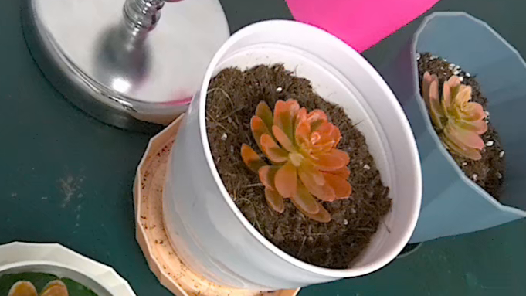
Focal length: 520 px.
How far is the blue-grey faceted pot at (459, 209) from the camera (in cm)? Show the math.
Real span ≈ 14.0 cm
Edges: (456, 11), (492, 226)
Span in pixels = √((492 - 456)² + (226 - 11)²) = 218 px
Distance from the camera = focal length · real span / span in pixels = 520 · 14.0 / 218 = 33.4 cm
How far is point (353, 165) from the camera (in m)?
0.29
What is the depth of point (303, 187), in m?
0.27
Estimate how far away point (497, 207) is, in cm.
30.0
